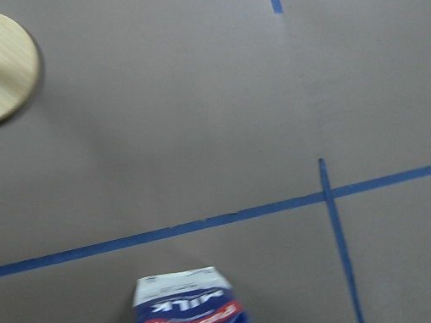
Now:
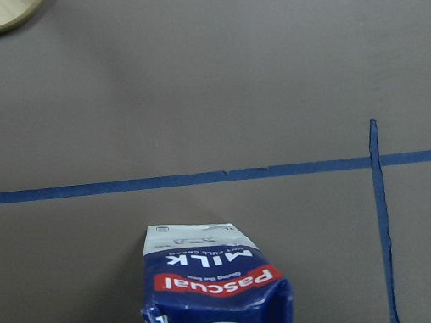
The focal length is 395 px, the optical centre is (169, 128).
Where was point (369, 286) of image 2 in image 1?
[340, 307]
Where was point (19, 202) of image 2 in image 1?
[22, 271]
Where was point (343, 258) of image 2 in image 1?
[313, 285]
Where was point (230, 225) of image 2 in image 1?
[210, 268]
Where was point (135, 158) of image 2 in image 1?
[122, 218]
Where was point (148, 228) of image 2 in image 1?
[138, 281]
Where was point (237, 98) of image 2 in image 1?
[203, 156]
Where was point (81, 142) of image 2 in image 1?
[73, 210]
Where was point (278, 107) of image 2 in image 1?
[239, 159]
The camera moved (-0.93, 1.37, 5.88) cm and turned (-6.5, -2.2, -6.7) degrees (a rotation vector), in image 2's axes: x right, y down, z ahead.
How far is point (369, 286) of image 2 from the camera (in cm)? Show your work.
Match in image 1: (340, 307)
Lens distortion: small
Without the rotation = (340, 307) rotated by (6.5, 2.2, 6.7) degrees = (331, 277)
Parallax in x = 331 − 369 = -38 px
Pixels from centre = 331 − 169 = 162 px
Depth = (focal length × move right − pixels from centre × move ahead) / parallax = (395 × (-0.93) − 162 × 5.88) / (-38) = (-367.35 − 952.56) / (-38) = -1319.91 / (-38) = 34.7 cm
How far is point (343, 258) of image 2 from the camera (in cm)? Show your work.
Match in image 1: (313, 285)
Lens distortion: small
Without the rotation = (313, 285) rotated by (6.5, 2.2, 6.7) degrees = (308, 253)
Parallax in x = 308 − 343 = -35 px
Pixels from centre = 308 − 169 = 139 px
Depth = (focal length × move right − pixels from centre × move ahead) / parallax = (395 × (-0.93) − 139 × 5.88) / (-35) = (-367.35 − 817.32) / (-35) = -1184.67 / (-35) = 33.8 cm
